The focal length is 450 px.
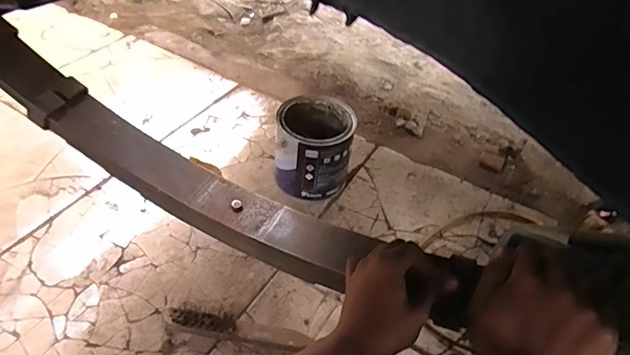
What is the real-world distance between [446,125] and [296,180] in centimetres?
42.1

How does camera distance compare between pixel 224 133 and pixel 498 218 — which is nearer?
pixel 498 218

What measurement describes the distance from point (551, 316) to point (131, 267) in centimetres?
63.5

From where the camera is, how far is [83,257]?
752mm

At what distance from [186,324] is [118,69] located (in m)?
0.734

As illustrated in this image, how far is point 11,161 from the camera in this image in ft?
2.867

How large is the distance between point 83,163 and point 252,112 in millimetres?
377

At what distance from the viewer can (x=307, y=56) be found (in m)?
1.203

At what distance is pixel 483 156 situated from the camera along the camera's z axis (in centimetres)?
99.0

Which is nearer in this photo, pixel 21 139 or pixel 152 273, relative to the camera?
pixel 152 273

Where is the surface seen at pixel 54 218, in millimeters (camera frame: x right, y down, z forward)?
(-469, 73, 809)

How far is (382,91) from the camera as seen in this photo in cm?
115.2

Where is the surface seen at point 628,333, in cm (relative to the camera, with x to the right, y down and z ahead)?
(25.5, 12.7, 36.6)

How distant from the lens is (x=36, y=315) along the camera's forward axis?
67.4 centimetres

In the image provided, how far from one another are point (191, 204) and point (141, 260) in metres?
0.294

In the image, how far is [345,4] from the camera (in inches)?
11.69

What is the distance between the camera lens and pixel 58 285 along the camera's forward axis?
2.344 feet

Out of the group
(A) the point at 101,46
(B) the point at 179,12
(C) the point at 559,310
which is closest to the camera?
(C) the point at 559,310

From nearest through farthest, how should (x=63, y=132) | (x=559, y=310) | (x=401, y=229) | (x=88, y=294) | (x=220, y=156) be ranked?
1. (x=559, y=310)
2. (x=63, y=132)
3. (x=88, y=294)
4. (x=401, y=229)
5. (x=220, y=156)

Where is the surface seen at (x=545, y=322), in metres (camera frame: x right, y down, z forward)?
(0.194, 0.122, 0.379)

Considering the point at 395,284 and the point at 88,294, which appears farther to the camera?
the point at 88,294

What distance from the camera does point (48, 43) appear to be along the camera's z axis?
116.4 cm

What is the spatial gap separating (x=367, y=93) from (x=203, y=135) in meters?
0.422
